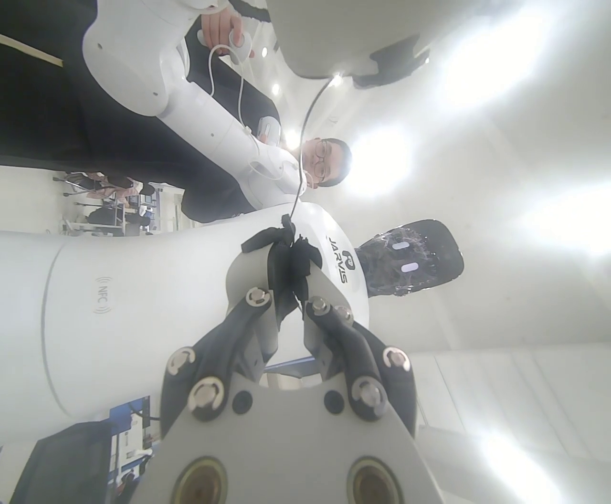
the surface at (413, 194) distance from lens	13.1 ft
real distance the surface at (47, 215) to the surface at (371, 448)	13.1 ft
depth of the surface at (83, 192)	11.0 ft
Distance (the surface at (83, 192), the surface at (413, 194))	18.3 ft
